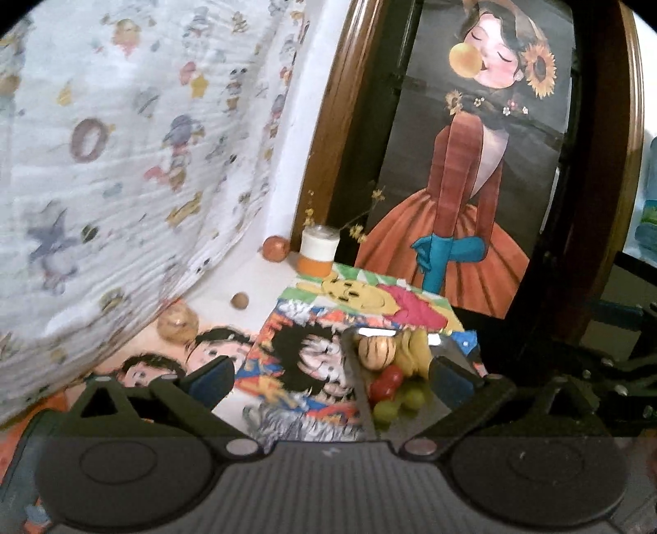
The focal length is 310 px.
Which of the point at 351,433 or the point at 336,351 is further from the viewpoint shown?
the point at 336,351

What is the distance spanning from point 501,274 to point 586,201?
16.87 inches

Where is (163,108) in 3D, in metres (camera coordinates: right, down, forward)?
(-0.156, -0.164, 0.218)

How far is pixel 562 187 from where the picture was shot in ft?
2.61

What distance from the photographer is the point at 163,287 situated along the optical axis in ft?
1.07

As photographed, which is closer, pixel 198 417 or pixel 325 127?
pixel 198 417

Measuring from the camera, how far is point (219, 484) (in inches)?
1.71

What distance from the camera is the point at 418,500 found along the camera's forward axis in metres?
0.04

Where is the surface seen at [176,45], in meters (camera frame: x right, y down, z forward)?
(-0.144, -0.222, 0.189)

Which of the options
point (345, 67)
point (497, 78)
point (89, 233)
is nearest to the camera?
point (89, 233)

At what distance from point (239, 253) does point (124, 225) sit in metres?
0.39

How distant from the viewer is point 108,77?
140 millimetres

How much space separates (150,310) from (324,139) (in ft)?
1.81

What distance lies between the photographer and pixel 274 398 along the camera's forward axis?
0.30 meters

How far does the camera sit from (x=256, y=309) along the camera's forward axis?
0.49 meters

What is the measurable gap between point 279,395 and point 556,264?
1.04m

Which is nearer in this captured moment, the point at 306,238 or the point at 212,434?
the point at 212,434

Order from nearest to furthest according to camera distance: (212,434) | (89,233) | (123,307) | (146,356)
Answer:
(212,434), (89,233), (123,307), (146,356)

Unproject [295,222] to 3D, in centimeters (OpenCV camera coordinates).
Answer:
(-8.9, -15.4, 74.5)

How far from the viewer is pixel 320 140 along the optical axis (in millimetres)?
667

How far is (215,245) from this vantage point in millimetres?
448

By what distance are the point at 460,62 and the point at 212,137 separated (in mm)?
862

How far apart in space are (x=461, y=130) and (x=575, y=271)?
59.7 centimetres
